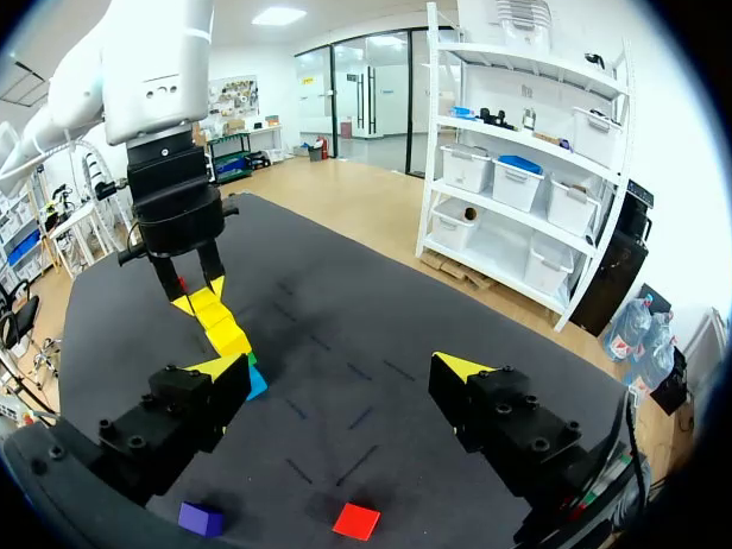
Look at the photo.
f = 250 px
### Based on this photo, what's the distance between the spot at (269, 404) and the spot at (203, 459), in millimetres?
106 mm

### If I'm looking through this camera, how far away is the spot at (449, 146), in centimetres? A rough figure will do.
132 cm

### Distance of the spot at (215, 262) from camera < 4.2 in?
Nope

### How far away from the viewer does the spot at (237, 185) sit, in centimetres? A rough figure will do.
312 cm

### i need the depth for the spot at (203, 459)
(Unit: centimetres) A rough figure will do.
17 cm

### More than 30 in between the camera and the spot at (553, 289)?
Yep

